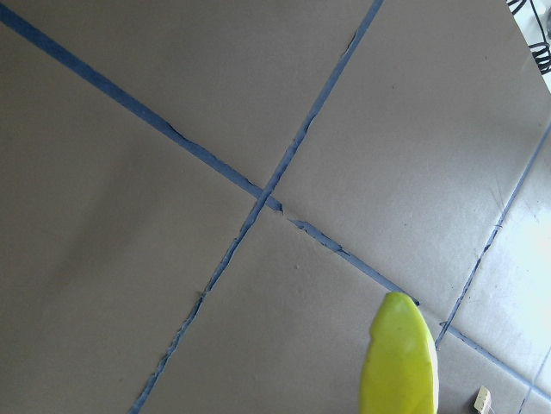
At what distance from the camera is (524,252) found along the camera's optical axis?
0.689 meters

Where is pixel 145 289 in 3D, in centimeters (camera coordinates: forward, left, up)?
(34.3, 11.2, -6.8)

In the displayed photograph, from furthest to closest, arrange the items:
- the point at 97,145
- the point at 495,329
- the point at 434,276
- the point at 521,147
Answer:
the point at 495,329, the point at 521,147, the point at 434,276, the point at 97,145

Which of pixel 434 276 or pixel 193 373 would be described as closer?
pixel 193 373

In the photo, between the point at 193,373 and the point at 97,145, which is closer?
the point at 97,145

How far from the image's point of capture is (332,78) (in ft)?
1.319

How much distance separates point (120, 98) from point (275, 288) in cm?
23.3

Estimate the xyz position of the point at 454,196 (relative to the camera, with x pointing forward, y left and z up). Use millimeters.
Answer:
(548, -244, 18)

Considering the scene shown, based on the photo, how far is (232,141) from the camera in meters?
0.358

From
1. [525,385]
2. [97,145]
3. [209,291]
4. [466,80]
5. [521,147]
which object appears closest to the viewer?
[97,145]

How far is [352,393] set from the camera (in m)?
0.519

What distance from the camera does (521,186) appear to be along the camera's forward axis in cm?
64.0

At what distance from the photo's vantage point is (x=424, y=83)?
473 millimetres

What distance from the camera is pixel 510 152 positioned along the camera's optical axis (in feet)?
1.977

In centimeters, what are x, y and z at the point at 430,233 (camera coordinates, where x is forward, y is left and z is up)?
(53.7, -20.7, -3.2)

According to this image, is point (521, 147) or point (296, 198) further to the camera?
point (521, 147)

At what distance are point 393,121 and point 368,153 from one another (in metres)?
0.050

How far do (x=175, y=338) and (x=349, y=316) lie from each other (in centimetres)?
21.7

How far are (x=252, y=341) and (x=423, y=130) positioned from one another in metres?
0.318

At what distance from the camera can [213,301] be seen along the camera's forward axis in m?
0.381

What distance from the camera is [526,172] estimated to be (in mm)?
639

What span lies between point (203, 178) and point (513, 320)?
0.654 m

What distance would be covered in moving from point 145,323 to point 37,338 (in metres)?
0.081
